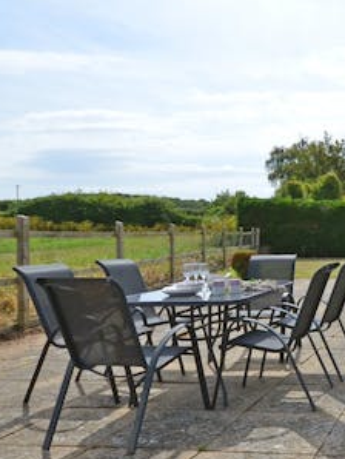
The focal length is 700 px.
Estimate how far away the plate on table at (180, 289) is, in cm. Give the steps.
Edge pixels: (162, 289), (202, 286)
Actual size ≈ 32.4 cm
Size in pixels = √((202 − 162)² + (289 − 286)²) = 40 px
Depth = focal length × actual size / size in pixels = 700 × 32.4 / 40 = 567.0 cm
